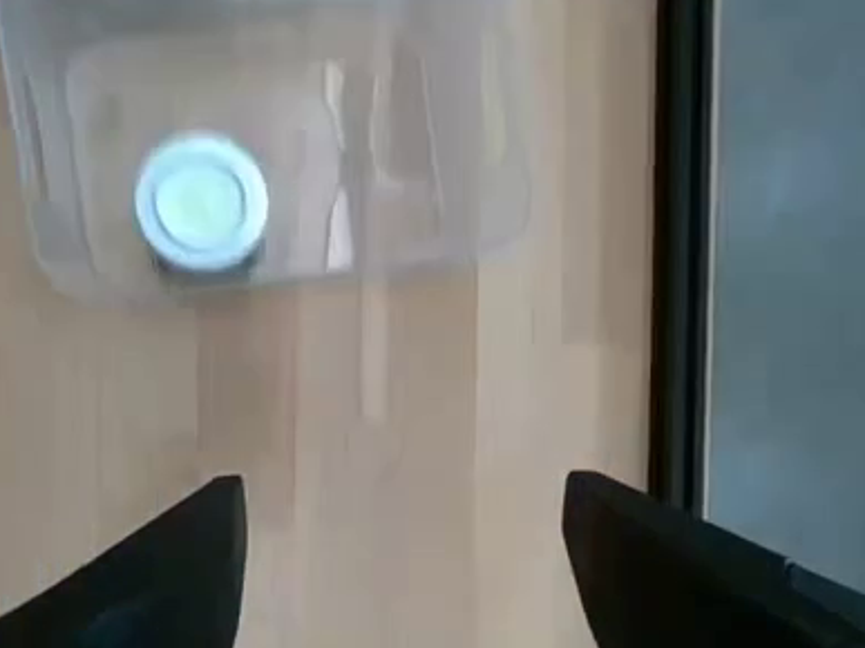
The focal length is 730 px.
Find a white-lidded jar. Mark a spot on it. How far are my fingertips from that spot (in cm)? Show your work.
Where the fingertips would meet: at (411, 514), depth ≈ 10.9 cm
White-lidded jar: at (202, 204), depth ≈ 24.8 cm
Forward = object depth − fingertip depth = 24.8 − 10.9 = 13.9 cm
Right of the fingertips ≈ -5.8 cm
Down from the fingertips ≈ -8.2 cm
Total distance = √(forward² + right² + down²) = √(13.9² + (-5.8)² + (-8.2)²) = 17.1 cm
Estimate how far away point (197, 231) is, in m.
0.25
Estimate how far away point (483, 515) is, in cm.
38.5
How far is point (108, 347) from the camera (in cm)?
35.0
